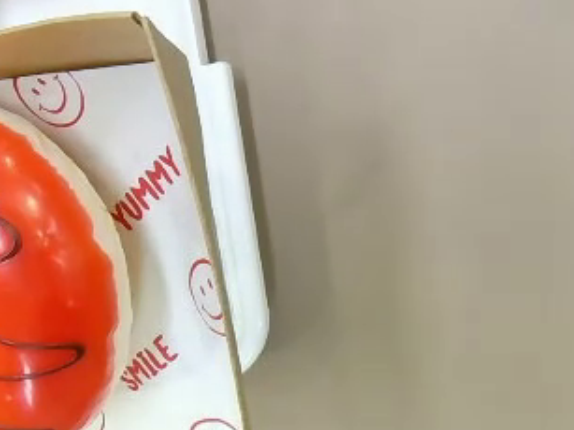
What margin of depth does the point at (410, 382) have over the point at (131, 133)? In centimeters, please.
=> 23.4 cm
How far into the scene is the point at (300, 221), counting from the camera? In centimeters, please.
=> 37.8 cm
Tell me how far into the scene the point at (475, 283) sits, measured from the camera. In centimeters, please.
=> 35.7 cm
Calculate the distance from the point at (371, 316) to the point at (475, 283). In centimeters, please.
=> 6.2 cm
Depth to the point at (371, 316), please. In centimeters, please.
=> 37.7 cm
